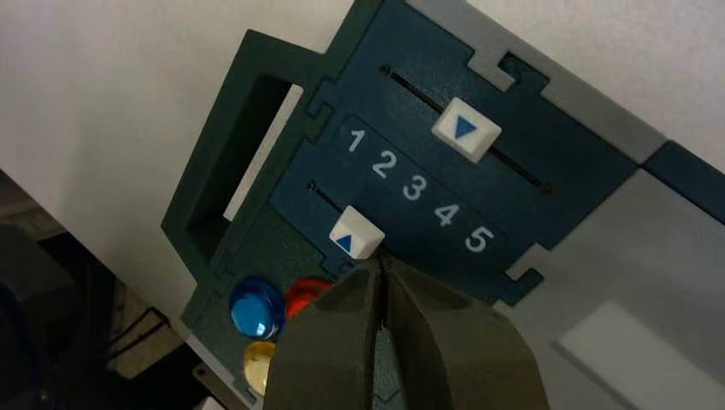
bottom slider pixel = column 356, row 232
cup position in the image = cup not found
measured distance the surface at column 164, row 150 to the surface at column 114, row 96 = 7.0 cm
